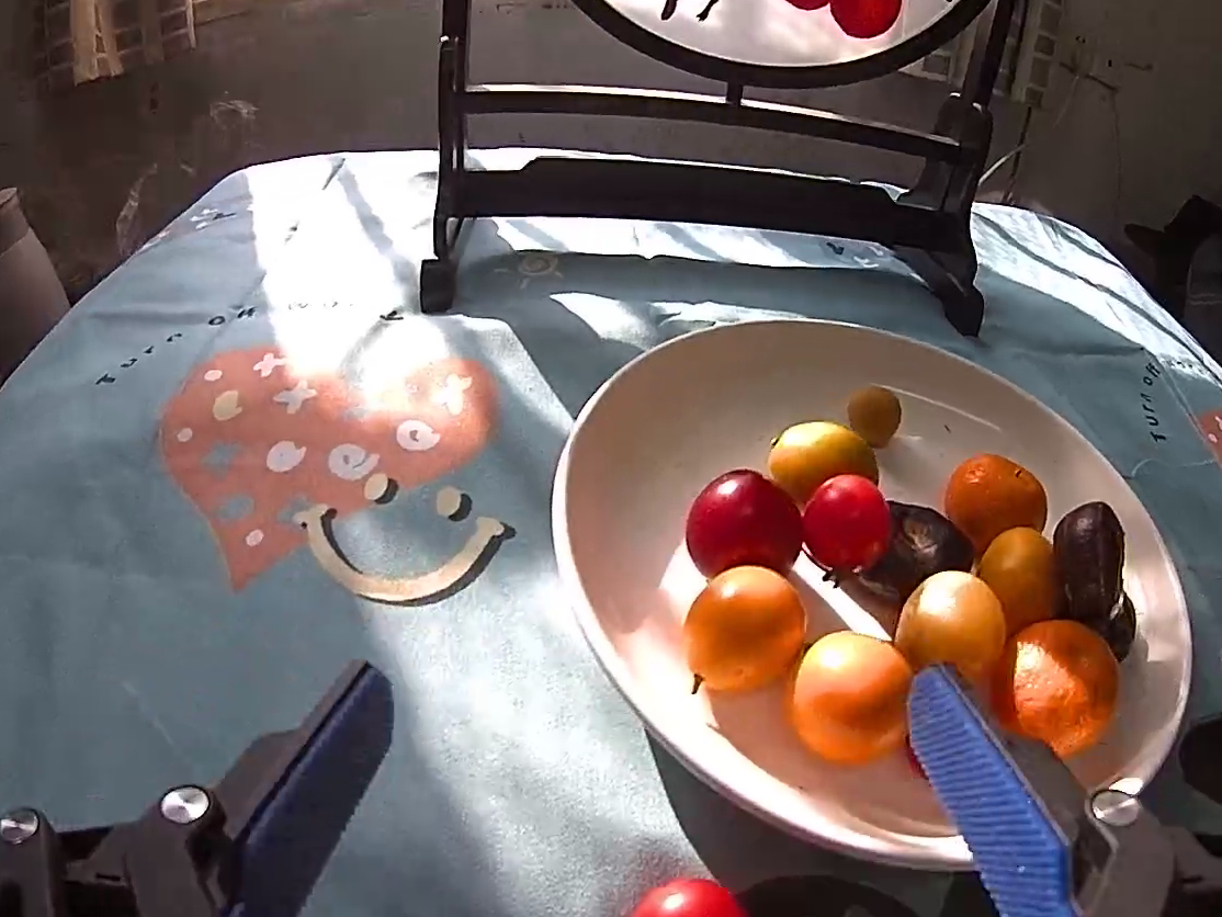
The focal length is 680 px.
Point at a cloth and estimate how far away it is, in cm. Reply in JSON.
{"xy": [109, 596], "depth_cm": 18.6}
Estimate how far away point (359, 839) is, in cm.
15.6
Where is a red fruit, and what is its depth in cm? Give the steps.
Pixel: (736, 521)
Edges: (686, 527), (801, 516)
Apparent size = sqrt((801 - 686)**2 + (527 - 516)**2) = 116 px
Real size ~ 3.8 cm
Depth = focal length * real size / apparent size = 680 * 3.8 / 116 = 22.3 cm
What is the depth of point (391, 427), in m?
0.273
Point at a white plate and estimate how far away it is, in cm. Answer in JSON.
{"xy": [700, 408], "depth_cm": 28.8}
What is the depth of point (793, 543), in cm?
21.6
